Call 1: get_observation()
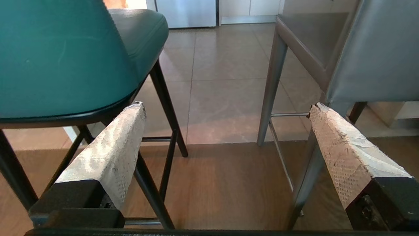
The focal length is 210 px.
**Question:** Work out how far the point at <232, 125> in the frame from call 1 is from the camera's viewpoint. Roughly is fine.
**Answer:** It's about 111 cm away.

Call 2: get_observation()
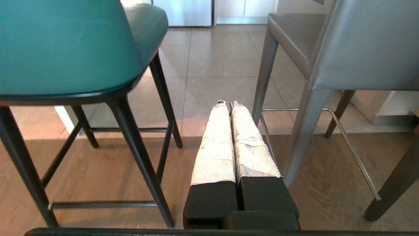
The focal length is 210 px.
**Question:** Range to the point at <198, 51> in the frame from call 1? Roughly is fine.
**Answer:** Roughly 181 cm.

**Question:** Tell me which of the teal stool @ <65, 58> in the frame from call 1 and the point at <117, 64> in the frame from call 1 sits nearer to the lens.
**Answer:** Should be the teal stool @ <65, 58> in the frame from call 1.

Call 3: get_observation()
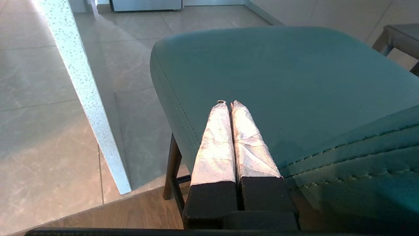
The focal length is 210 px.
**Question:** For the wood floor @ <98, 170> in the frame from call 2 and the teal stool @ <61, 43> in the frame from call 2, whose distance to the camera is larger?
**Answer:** That would be the wood floor.

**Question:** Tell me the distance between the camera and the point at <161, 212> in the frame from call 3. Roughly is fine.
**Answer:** That's 74 cm.

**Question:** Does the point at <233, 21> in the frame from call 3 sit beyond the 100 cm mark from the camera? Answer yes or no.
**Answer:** Yes

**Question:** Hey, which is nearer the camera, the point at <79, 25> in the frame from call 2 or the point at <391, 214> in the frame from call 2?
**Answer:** The point at <79, 25> in the frame from call 2 is closer to the camera.

